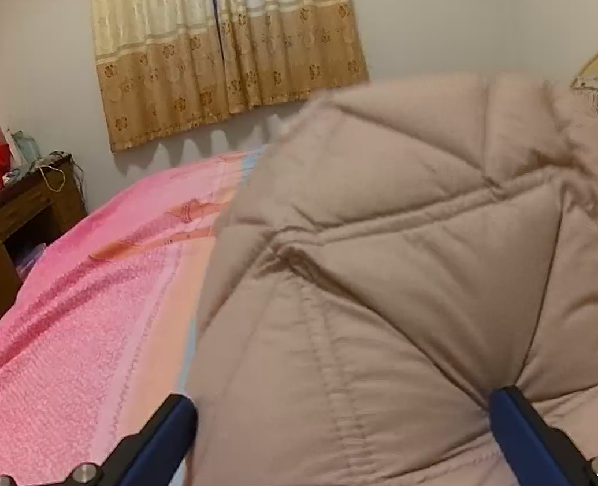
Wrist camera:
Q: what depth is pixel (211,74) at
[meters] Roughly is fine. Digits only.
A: 1.7
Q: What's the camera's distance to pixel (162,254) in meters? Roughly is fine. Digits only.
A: 0.5
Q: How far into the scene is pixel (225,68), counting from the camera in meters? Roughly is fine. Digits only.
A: 1.7
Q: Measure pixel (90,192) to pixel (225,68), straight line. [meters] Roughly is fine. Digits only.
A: 1.2
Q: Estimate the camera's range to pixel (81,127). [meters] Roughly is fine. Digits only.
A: 1.8
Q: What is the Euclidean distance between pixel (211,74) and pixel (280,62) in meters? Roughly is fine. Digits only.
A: 0.4
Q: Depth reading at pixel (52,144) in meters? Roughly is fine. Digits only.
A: 1.8
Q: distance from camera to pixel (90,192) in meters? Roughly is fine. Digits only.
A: 2.0
